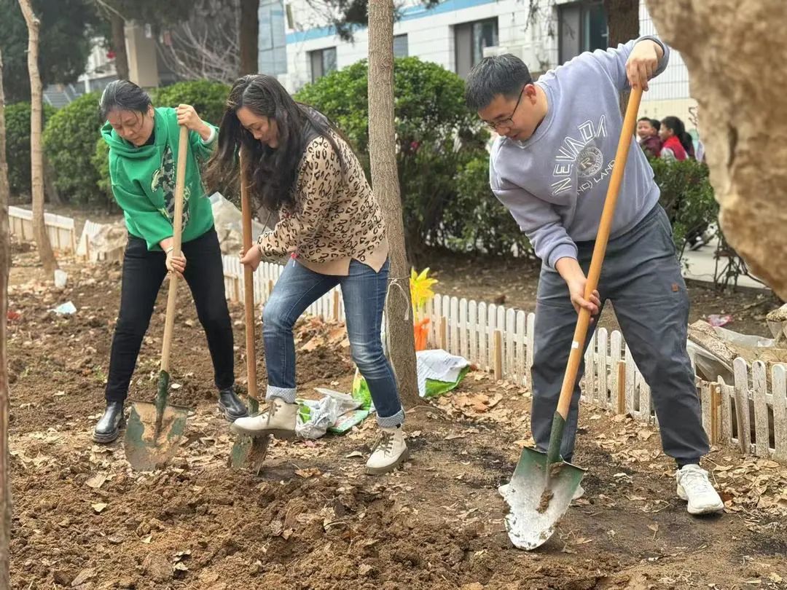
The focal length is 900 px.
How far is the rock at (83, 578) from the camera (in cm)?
303.1
